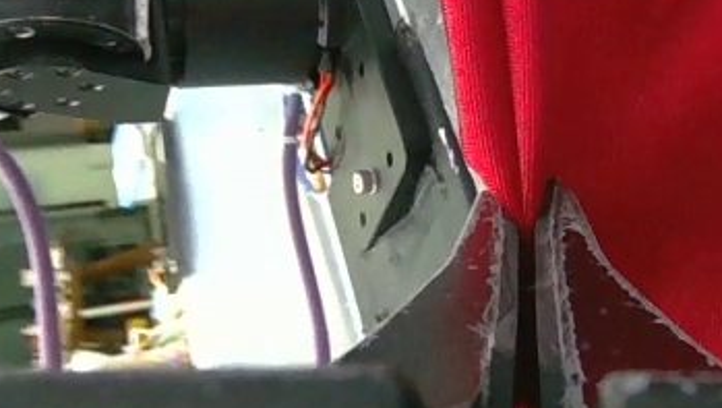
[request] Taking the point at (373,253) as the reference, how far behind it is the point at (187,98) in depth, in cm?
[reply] 40.6
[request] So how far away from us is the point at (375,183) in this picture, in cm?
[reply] 33.0
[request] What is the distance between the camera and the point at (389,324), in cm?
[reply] 9.3
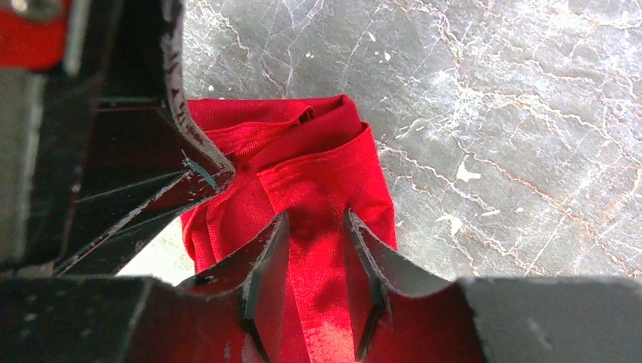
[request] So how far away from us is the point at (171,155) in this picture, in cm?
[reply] 8.9
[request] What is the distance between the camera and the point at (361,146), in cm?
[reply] 14.4
